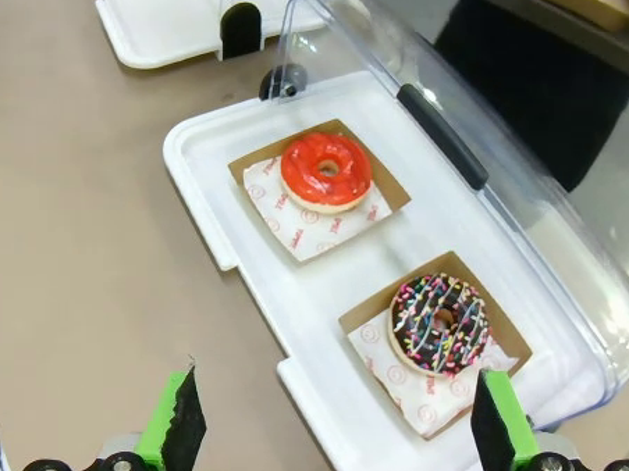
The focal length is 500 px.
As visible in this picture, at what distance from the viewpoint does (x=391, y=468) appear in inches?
15.16

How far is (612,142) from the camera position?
6.960 feet

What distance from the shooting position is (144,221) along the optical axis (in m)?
0.485

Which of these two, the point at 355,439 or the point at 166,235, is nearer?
the point at 355,439

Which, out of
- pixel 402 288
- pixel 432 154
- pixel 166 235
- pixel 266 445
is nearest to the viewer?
pixel 266 445

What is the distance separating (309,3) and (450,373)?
35.4cm

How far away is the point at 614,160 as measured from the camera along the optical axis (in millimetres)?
2054

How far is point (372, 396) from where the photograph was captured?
0.416 metres

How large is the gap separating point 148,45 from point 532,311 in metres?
0.565

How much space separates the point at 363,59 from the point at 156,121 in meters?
0.265

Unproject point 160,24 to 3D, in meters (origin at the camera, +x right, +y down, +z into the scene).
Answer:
(-0.214, -0.293, 0.636)

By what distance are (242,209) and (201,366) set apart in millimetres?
160

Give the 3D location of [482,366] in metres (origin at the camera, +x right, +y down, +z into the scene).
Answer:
(0.150, 0.118, 0.426)

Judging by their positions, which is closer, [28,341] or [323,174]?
[28,341]

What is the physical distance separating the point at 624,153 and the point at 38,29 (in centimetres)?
240.3

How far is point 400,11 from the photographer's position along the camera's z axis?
227.1cm

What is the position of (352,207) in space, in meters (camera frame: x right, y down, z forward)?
(0.038, -0.028, 0.499)

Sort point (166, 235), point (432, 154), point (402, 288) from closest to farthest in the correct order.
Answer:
1. point (402, 288)
2. point (166, 235)
3. point (432, 154)

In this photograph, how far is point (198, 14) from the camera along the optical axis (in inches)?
25.86

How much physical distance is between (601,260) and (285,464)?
0.321m

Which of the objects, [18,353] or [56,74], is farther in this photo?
[56,74]

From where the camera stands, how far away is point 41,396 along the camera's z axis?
0.382 metres

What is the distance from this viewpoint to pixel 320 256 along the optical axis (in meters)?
0.481
